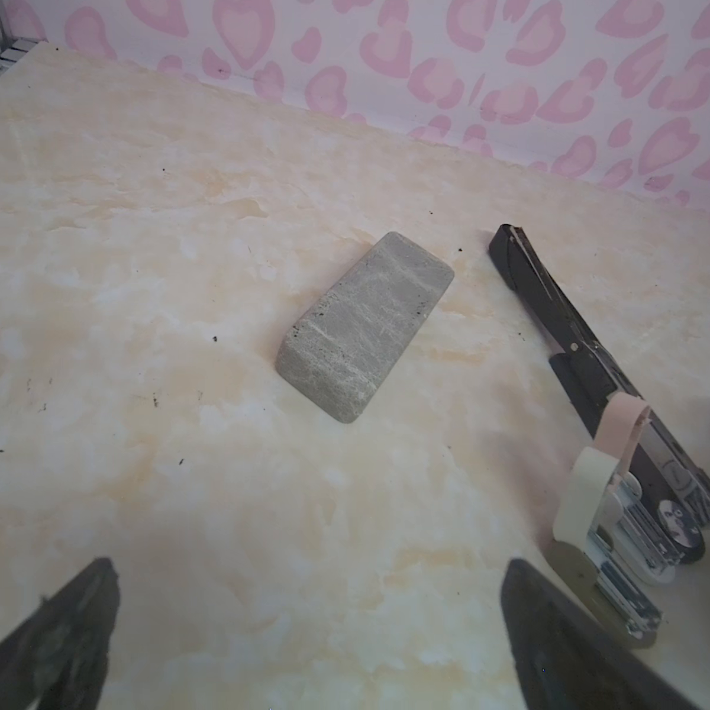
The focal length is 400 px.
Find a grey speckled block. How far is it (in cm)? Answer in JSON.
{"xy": [345, 344], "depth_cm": 25.5}
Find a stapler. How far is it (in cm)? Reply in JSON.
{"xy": [684, 504], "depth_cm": 25.7}
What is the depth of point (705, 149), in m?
0.576
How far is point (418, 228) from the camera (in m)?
0.413
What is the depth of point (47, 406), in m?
0.227
